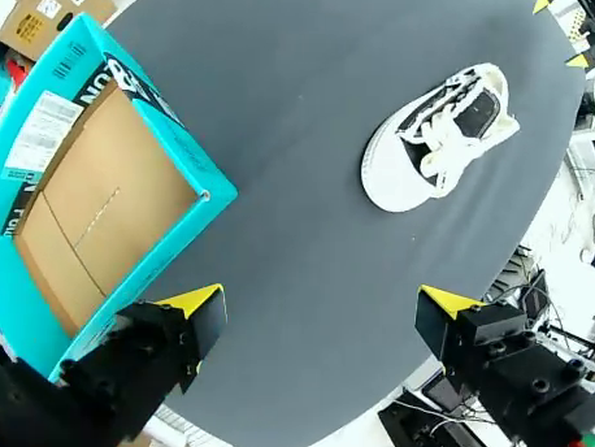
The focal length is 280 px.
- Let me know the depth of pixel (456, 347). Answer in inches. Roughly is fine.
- roughly 3 inches
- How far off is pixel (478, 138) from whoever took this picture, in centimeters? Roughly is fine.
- roughly 24 centimeters
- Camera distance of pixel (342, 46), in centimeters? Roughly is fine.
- roughly 29 centimeters
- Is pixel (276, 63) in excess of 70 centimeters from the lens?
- no
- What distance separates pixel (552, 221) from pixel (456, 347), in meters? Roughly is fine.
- roughly 1.99 meters
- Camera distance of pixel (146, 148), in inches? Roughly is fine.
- roughly 11 inches
